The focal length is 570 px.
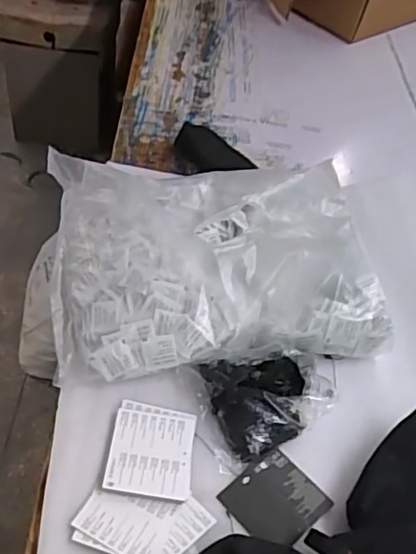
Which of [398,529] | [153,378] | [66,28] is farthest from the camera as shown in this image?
[66,28]

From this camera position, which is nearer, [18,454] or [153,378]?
[153,378]

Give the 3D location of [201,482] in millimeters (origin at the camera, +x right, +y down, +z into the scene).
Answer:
(-7, 227, 613)

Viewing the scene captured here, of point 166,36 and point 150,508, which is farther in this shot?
point 166,36

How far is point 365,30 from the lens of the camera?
162.7 centimetres

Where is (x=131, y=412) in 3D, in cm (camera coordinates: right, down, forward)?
(-9.1, 15.9, 65.5)

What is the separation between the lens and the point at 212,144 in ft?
3.570

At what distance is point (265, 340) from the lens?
2.375 ft

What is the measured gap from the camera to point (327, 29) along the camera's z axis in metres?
1.678

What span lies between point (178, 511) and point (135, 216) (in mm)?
389

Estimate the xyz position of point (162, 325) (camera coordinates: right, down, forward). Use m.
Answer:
(-0.056, 0.059, 0.683)

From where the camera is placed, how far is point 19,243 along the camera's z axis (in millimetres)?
1863

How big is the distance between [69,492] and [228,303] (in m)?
0.286

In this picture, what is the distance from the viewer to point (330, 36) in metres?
1.626

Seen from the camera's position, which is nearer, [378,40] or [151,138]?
[151,138]

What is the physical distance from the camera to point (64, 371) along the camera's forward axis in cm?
65.5

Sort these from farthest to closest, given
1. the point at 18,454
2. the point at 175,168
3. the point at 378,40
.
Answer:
the point at 378,40, the point at 18,454, the point at 175,168

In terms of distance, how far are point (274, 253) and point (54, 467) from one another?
0.368 meters

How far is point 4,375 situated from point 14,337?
0.116 m

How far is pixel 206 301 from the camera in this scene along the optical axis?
69.4 centimetres

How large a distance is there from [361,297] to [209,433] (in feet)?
0.878

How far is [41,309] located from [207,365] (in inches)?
34.65

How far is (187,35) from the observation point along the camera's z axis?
57.88 inches
